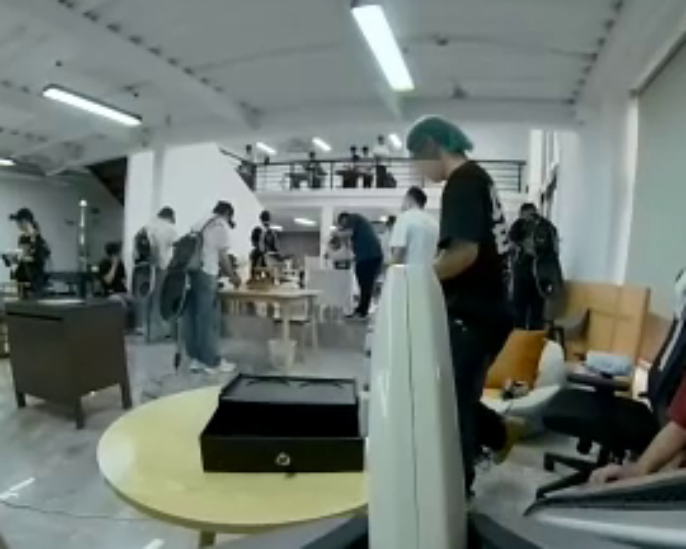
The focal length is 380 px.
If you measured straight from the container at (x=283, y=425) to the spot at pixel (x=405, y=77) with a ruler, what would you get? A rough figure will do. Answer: About 11 feet.
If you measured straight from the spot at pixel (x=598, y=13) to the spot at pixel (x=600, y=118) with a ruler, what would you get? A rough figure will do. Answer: About 4 feet.
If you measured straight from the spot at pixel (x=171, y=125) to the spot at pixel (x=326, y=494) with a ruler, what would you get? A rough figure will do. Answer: About 19 feet.
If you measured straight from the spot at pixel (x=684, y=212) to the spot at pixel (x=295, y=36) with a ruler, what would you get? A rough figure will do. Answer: About 11 feet.
